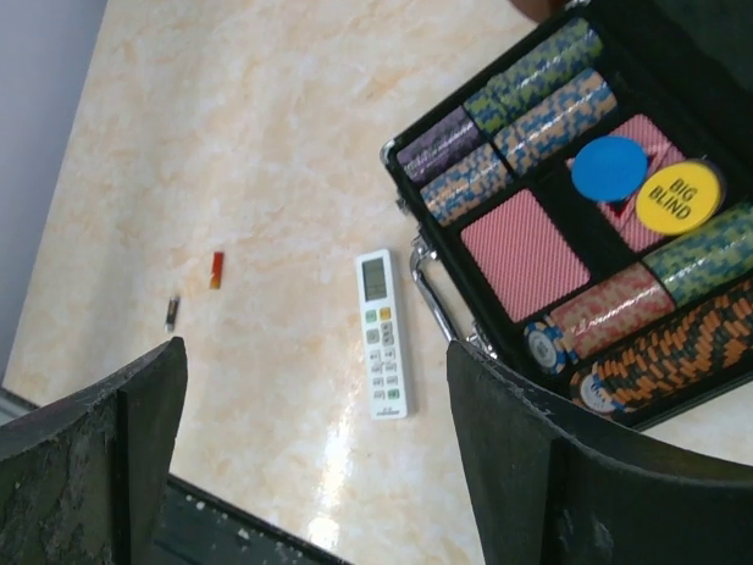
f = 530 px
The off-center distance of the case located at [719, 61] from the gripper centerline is 26.4 cm to the right.
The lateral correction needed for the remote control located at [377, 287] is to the right.
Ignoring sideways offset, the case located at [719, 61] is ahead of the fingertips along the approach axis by 25.2 cm.
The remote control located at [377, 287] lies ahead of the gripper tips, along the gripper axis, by 21.9 cm.
